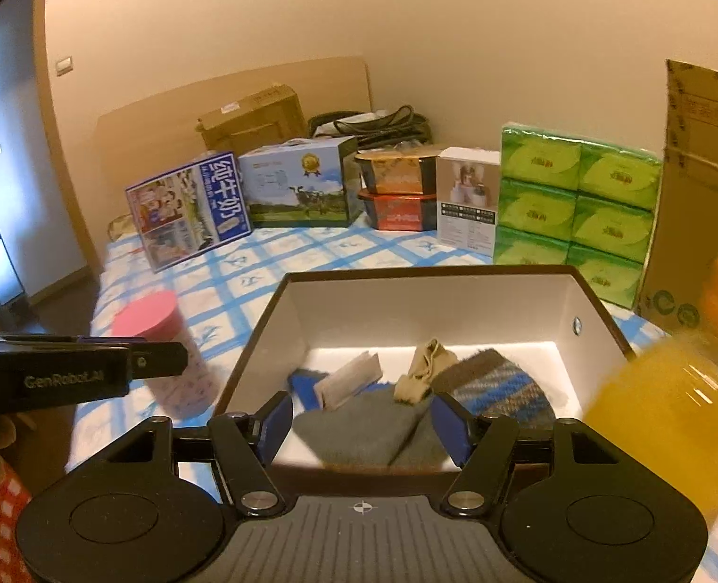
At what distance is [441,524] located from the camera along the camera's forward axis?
0.052 metres

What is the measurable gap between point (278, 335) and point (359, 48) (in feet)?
5.864

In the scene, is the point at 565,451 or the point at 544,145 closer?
the point at 565,451

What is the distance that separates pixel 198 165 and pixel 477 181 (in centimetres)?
62.0

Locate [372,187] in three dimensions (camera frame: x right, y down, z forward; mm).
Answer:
(29, -232, 758)

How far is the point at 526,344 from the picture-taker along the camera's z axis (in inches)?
16.59

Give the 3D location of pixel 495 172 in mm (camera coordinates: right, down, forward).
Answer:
(235, -209, 555)

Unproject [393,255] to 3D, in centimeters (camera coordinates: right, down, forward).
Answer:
(6.7, -7.1, 68.1)

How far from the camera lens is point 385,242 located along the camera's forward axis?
0.731 metres

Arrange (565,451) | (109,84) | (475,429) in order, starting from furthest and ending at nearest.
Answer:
(109,84) > (475,429) > (565,451)

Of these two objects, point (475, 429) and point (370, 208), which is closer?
point (475, 429)

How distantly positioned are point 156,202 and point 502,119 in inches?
44.96

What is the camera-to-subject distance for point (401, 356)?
43.5 centimetres

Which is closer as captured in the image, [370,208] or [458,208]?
[458,208]

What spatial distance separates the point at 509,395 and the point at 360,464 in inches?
6.14

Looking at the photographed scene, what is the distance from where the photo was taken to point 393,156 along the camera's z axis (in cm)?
70.1

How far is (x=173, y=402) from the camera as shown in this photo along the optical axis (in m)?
0.363

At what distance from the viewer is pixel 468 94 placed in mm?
1176

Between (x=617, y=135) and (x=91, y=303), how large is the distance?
2756 millimetres

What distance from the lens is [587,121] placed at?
811 millimetres

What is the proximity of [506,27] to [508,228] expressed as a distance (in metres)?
0.905

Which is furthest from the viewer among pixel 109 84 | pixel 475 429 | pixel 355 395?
pixel 109 84

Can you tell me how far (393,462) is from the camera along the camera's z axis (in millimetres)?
299
